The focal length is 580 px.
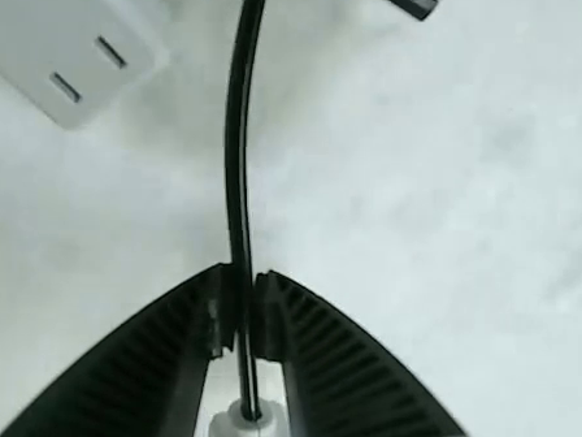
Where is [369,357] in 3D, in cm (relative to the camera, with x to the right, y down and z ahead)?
(1.4, 2.4, 10.4)

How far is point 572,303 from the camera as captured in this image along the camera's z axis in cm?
16.6

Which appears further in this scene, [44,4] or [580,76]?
[580,76]

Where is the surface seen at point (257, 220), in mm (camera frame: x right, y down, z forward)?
(-9, 1, 152)

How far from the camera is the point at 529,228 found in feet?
0.508

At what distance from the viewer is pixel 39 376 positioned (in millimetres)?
174

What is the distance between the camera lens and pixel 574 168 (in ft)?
0.484

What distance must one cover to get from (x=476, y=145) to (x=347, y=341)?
6.4cm

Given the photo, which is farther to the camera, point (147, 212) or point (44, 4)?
point (147, 212)

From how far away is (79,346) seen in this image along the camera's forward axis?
16.9cm

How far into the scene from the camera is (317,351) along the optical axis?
0.106 metres

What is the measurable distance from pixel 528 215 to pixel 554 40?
44 mm

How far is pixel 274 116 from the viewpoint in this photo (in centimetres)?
14.0

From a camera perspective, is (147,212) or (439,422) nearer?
(439,422)

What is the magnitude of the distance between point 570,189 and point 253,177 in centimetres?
8.0

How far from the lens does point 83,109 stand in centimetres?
11.2

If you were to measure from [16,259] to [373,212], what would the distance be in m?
0.096
